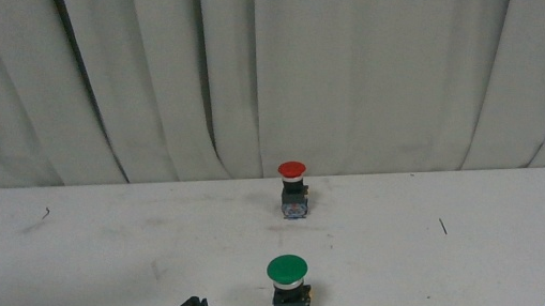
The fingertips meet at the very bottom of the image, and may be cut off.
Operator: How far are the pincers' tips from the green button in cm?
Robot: 30.6
